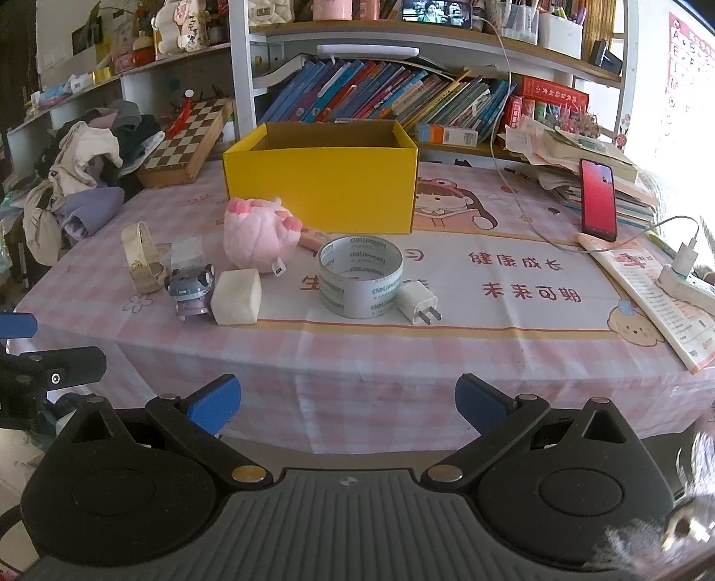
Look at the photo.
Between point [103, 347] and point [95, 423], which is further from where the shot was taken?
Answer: point [103, 347]
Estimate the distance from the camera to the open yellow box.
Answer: 392mm
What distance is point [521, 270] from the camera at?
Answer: 373mm
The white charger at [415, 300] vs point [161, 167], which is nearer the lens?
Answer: the white charger at [415, 300]
